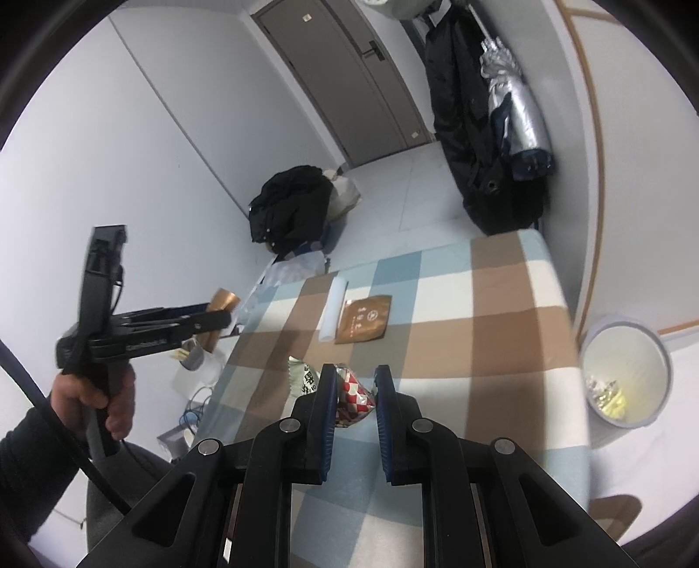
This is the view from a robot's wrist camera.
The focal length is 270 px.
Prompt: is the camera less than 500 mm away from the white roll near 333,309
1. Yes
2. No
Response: 1

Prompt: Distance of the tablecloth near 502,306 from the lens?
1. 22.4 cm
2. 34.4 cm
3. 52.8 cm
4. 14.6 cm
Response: 1

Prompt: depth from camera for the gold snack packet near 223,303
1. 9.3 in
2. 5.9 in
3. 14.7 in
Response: 1

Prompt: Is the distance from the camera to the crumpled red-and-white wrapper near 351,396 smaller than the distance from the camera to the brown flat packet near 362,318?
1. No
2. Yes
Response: 2

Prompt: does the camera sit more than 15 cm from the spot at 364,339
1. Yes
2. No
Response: 1

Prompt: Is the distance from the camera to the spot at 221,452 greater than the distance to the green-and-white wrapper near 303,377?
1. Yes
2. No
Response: 2

